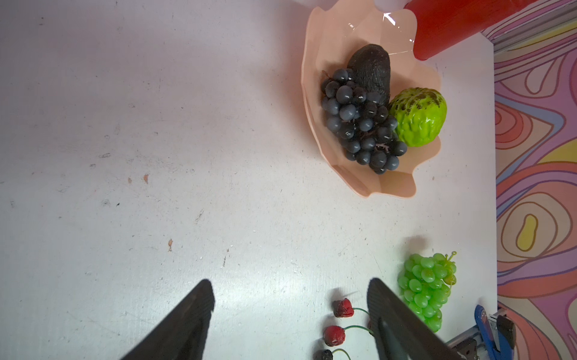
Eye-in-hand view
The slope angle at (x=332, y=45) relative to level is 39°.
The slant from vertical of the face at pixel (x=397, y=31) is 40°.
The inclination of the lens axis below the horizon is 63°.
